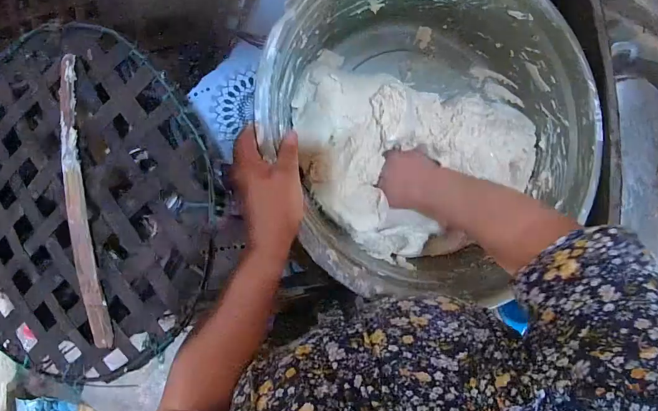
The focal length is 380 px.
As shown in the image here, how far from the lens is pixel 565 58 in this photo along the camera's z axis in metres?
0.396

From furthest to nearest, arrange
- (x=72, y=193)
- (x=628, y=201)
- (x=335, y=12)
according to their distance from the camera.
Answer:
(x=628, y=201) > (x=335, y=12) > (x=72, y=193)

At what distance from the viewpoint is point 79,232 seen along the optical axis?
28.7 centimetres

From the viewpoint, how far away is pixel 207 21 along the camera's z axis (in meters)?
0.407

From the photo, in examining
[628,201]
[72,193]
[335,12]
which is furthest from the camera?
[628,201]

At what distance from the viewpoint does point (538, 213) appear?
1.123 feet

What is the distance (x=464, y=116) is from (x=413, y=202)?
146 millimetres

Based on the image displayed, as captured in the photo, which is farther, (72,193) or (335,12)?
(335,12)

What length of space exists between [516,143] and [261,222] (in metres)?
0.348

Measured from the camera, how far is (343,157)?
1.449ft

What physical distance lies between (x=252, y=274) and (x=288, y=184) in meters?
0.084

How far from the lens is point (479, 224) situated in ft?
1.175

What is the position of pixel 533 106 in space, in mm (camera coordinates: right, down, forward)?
(298, -142, 487)

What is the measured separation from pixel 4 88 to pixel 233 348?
13.88 inches

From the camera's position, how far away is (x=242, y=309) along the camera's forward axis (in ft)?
1.038

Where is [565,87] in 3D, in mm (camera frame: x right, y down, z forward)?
(311, -152, 415)

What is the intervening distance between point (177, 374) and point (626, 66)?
813 millimetres

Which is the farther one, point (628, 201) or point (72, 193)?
point (628, 201)

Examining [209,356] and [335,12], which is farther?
[335,12]

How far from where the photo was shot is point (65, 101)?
0.918ft

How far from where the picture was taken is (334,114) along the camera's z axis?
1.440 ft

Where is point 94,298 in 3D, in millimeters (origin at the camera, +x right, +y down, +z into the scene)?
(-210, 85, 290)

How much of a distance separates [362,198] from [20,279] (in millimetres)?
391
